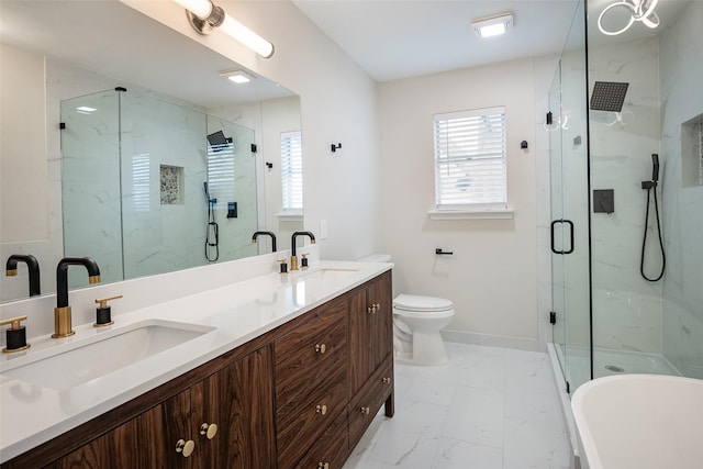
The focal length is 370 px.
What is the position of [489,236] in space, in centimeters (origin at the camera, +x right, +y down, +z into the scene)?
(120, 2, 324)

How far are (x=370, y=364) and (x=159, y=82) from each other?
154cm

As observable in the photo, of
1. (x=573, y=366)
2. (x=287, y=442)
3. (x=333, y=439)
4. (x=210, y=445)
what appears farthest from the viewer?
(x=573, y=366)

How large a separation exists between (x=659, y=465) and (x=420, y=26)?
2547 millimetres

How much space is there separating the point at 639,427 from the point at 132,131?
192cm

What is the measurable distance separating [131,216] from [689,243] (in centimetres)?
263

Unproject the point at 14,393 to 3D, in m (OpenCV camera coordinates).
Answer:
(-0.61, 0.29, 0.68)

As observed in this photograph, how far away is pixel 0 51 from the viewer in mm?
926

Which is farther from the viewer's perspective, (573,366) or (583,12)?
(573,366)

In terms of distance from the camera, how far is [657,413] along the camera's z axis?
3.93 ft

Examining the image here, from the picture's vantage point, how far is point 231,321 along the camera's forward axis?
1100 millimetres

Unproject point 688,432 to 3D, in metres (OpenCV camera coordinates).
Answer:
(1.05, 0.61, 1.16)

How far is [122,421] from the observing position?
68 cm

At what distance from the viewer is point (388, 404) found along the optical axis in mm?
2201

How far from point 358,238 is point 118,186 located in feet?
6.77

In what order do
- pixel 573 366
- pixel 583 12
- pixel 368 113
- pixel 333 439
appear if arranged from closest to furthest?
pixel 333 439 → pixel 583 12 → pixel 573 366 → pixel 368 113

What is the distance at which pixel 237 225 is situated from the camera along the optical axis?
5.76 ft

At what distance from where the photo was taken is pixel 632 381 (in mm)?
1224

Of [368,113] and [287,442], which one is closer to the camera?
[287,442]

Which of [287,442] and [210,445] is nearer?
[210,445]

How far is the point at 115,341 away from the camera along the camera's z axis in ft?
3.47

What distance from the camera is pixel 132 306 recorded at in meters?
1.24

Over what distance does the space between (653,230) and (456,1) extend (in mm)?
1719
